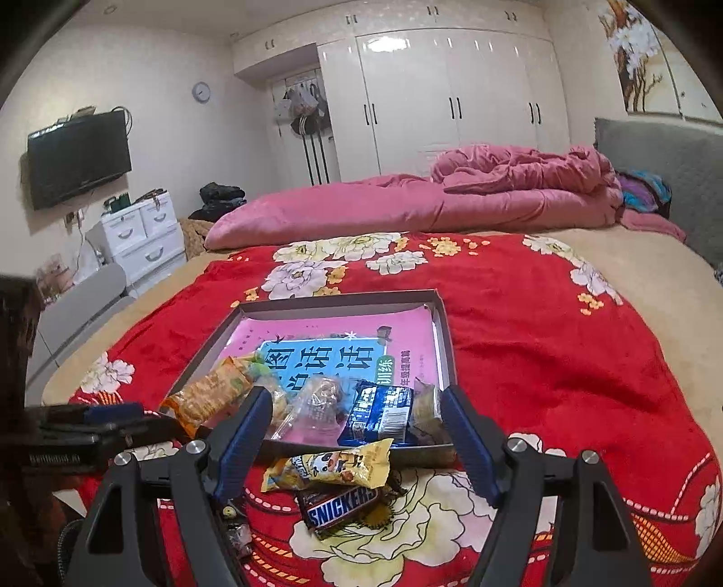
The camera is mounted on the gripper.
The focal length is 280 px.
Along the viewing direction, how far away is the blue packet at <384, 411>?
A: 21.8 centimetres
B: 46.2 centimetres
A: 21.8 centimetres
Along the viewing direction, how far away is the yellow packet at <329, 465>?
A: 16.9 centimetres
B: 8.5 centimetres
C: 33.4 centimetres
A: 16.9 centimetres
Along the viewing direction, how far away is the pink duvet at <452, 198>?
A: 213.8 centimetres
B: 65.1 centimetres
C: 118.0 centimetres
B: 65.1 centimetres
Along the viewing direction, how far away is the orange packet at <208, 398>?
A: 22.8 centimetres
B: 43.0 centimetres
A: 22.8 centimetres
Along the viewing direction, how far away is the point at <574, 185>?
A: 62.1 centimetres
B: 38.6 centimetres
A: 62.1 centimetres
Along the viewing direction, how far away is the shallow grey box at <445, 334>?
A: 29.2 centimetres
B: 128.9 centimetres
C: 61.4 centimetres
A: 29.2 centimetres
